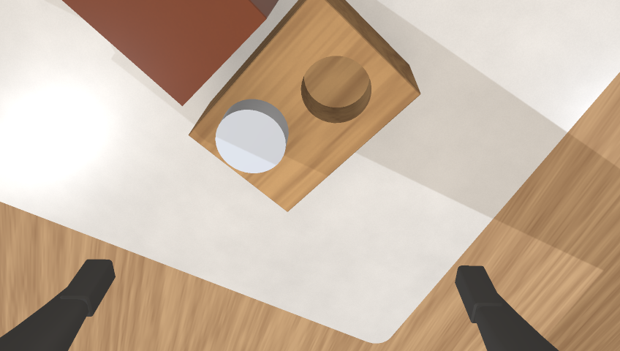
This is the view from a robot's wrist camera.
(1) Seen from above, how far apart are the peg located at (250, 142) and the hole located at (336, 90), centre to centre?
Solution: 0.049 m
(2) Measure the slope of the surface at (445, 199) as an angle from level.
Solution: 0°
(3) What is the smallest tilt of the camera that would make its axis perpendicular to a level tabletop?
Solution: 31°
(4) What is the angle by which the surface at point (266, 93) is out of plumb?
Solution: 90°
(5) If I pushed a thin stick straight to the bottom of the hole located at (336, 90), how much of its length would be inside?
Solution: 0.021 m
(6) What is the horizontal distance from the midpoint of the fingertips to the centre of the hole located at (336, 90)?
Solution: 0.016 m
